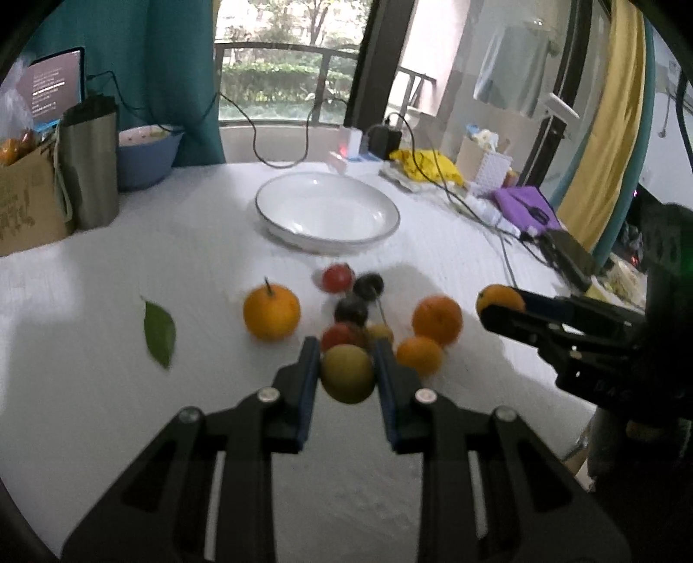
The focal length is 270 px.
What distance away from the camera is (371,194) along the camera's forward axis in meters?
0.360

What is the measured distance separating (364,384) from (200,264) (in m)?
0.204

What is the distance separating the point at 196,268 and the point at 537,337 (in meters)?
0.275

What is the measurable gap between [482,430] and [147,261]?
0.959 ft

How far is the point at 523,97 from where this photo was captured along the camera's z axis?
0.614 meters

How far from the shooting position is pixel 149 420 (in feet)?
0.392

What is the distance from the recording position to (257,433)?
0.061 metres

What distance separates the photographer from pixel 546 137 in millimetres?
710

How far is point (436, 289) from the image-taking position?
10.75 inches

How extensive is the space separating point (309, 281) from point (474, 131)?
0.507 meters

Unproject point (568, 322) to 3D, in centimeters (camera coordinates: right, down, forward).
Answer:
(16.1, 3.1, 13.7)

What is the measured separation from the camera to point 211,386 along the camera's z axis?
152mm

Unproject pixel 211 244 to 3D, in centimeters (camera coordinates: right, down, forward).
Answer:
(-14.0, -3.6, 25.3)

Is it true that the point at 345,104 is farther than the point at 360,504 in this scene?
Yes

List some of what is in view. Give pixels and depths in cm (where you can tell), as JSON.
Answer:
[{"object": "yellow-green fruit", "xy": [348, 375], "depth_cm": 10.2}, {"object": "white plate", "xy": [268, 211]}, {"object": "steel cup", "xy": [89, 160]}, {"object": "green leaf", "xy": [160, 332], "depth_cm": 16.6}]

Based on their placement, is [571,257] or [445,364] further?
[571,257]

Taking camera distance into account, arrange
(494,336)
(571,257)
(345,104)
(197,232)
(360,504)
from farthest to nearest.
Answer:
(345,104), (571,257), (197,232), (494,336), (360,504)

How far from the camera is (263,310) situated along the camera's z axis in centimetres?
17.3
